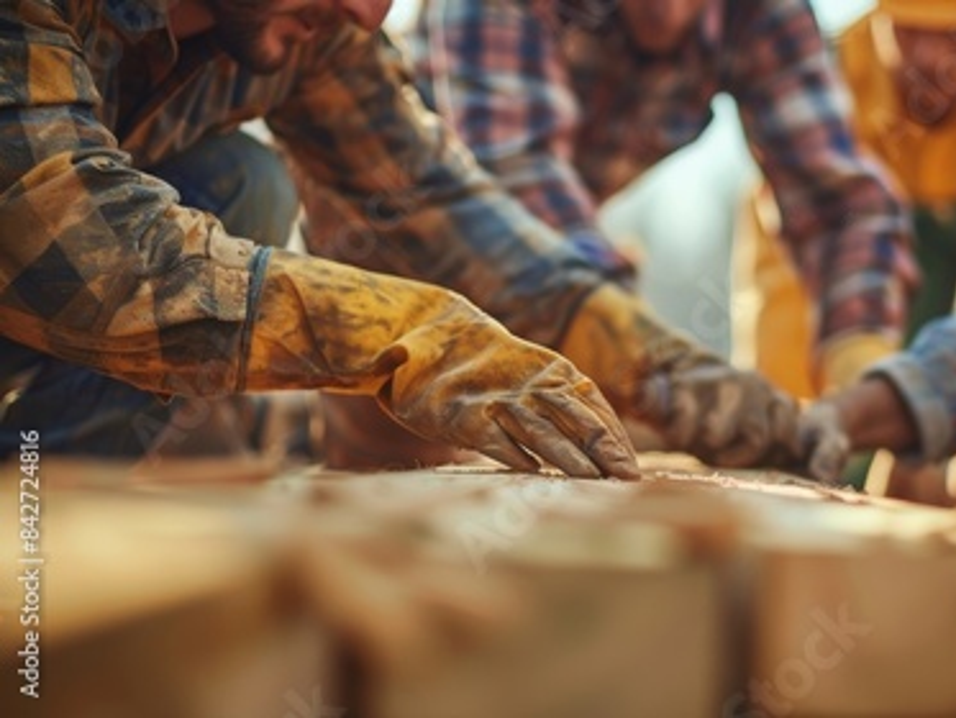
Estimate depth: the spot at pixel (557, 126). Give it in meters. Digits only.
2.19
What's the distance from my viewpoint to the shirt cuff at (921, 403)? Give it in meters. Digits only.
1.97
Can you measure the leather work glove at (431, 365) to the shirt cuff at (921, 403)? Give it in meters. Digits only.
0.61
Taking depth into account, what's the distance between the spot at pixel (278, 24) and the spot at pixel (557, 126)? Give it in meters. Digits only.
0.53
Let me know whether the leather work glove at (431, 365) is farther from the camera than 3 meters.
Nope
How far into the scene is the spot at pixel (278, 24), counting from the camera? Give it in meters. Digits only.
1.69
